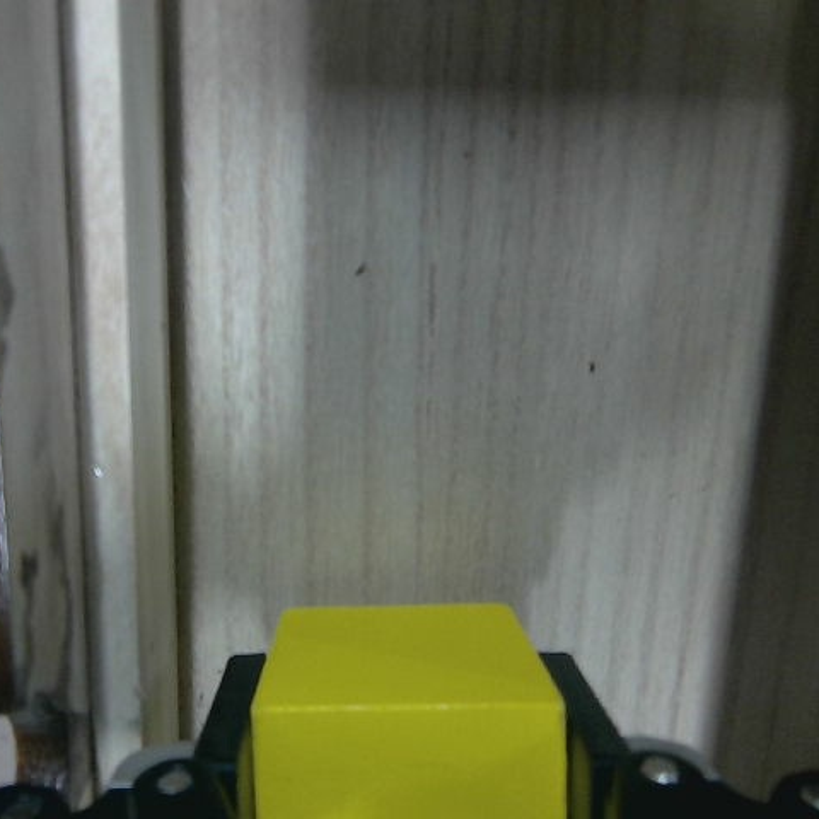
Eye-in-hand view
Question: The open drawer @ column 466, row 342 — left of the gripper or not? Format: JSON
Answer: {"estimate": false}

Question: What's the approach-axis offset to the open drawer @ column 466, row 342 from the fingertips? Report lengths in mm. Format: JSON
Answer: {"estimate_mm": 21}

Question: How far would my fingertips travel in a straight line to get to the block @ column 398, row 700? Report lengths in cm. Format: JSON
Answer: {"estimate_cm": 3.1}

